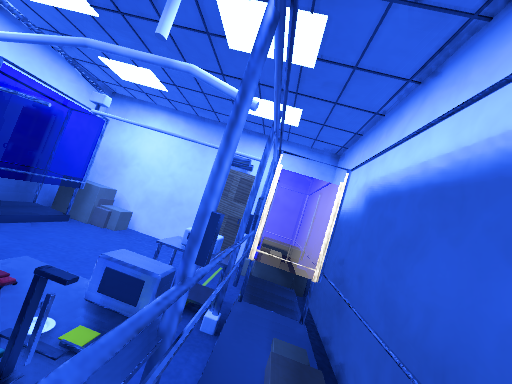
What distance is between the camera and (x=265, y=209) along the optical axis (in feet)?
10.505
